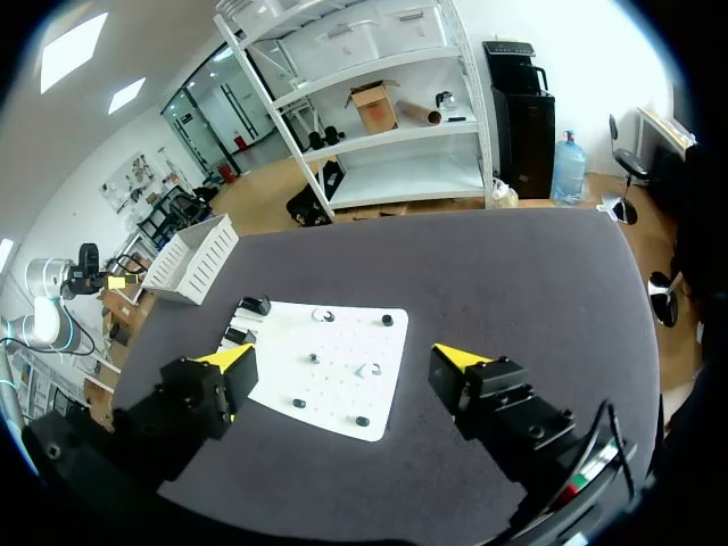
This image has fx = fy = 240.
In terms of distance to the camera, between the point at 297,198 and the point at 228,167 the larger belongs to the point at 228,167.
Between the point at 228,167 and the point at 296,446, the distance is 4.89 m.
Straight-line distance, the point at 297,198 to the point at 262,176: 1.87 m.
